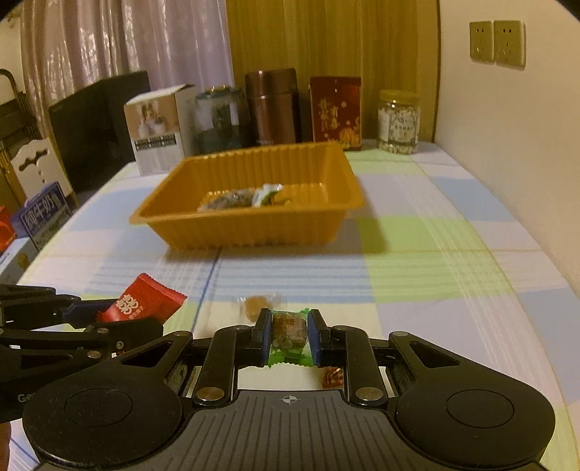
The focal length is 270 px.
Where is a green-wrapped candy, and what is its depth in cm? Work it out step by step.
Position in the image: (289, 333)
Endpoints: (289, 311), (290, 363)
Apparent size = √((290 − 289)² + (363 − 311)²) = 52 px
Real size ≈ 2.5 cm
Distance = focal length × real size / apparent size = 270 × 2.5 / 52 = 13.0 cm
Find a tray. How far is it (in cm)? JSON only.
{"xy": [181, 224], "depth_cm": 29.5}
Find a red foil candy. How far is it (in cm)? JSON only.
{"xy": [332, 377], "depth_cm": 18.2}
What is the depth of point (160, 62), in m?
1.136
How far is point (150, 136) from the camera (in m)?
0.502
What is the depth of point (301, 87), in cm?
54.5
